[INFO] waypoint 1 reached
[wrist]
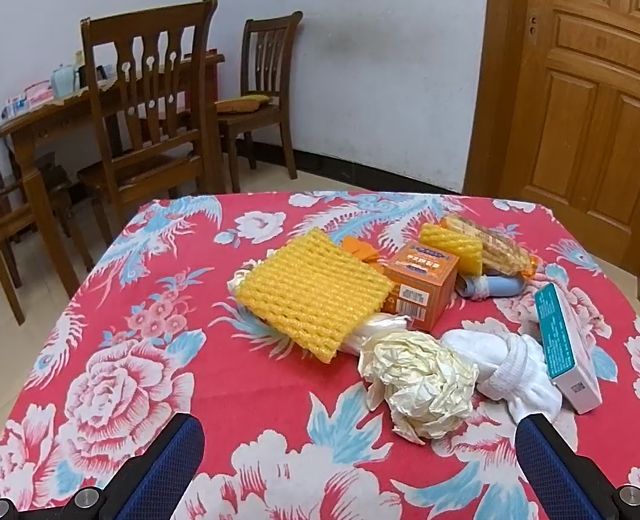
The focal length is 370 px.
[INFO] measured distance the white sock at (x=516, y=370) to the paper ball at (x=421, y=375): 61 millimeters
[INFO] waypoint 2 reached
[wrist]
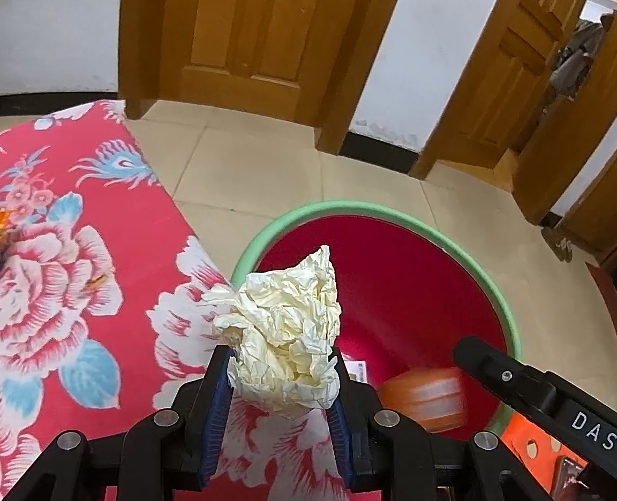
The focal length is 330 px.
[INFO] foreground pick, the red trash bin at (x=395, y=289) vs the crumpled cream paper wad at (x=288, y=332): The crumpled cream paper wad
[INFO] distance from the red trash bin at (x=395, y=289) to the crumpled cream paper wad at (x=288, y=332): 280 millimeters
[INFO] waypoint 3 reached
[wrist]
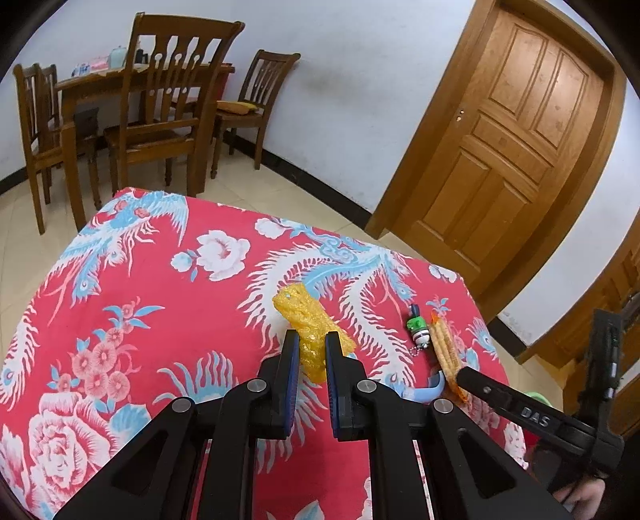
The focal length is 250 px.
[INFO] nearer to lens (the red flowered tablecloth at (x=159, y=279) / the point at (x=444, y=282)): The red flowered tablecloth at (x=159, y=279)
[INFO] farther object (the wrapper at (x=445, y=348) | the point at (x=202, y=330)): The wrapper at (x=445, y=348)
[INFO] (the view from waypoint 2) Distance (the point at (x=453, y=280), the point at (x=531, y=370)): 206 millimeters
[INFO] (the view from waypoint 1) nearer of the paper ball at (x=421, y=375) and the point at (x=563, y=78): The paper ball at (x=421, y=375)
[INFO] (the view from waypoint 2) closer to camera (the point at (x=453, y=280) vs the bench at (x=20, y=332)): The bench at (x=20, y=332)
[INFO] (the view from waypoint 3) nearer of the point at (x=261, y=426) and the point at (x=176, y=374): The point at (x=261, y=426)
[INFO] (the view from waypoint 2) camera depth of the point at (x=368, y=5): 938 millimeters
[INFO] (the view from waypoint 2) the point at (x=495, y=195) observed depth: 1710 millimeters
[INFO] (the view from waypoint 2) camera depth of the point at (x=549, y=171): 1568 millimeters
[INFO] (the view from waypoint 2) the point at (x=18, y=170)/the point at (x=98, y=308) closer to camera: The point at (x=98, y=308)
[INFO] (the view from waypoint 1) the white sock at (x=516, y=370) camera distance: 186 millimeters
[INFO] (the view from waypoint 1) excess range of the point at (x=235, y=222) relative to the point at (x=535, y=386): 239 millimeters
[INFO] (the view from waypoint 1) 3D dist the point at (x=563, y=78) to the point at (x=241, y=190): 1631 millimeters
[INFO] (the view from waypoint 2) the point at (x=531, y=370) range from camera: 114 millimeters
